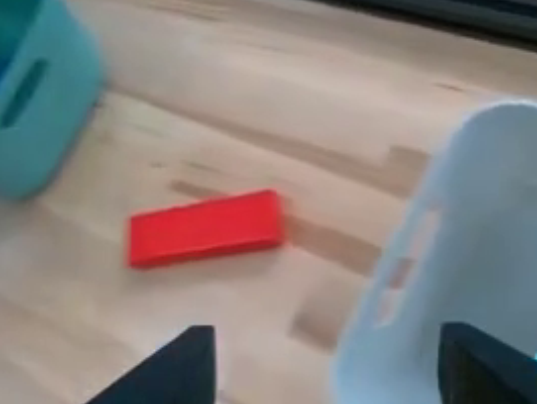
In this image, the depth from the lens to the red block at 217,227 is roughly 36 centimeters.
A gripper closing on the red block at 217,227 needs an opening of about 3 centimeters.
